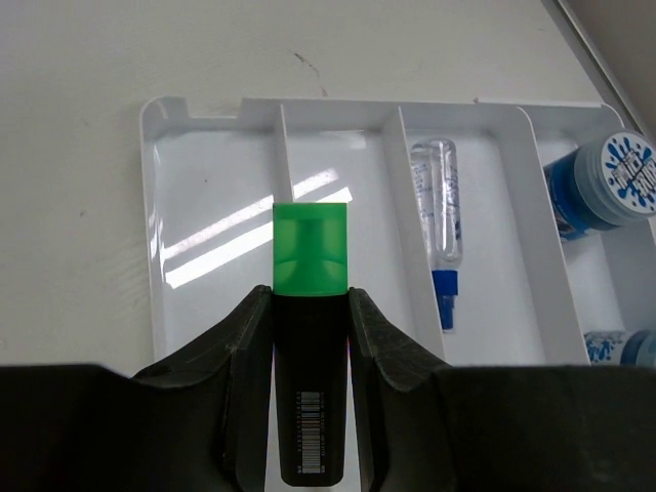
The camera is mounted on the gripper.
> A gripper sweeps horizontally across the image from the left edge to the right edge. Which does it pass first, the blue cap at (445, 283) or the green cap at (310, 251)?
[A] the blue cap
[B] the green cap
B
> To decrease the gap between the green cap at (310, 251) and the blue cap at (445, 283) by moving only the green cap at (310, 251), do I sweep it left or right in the image?
[A] left
[B] right
B
> To make 'the blue cap at (445, 283) is ___ the camera than the green cap at (310, 251)' true, which would you put in the blank, closer to or farther from?
[A] farther from
[B] closer to
A
> If the camera had to face away from the white ridged tray at (215, 236), which way would it rotate, left or right?
[A] right
[B] left
A
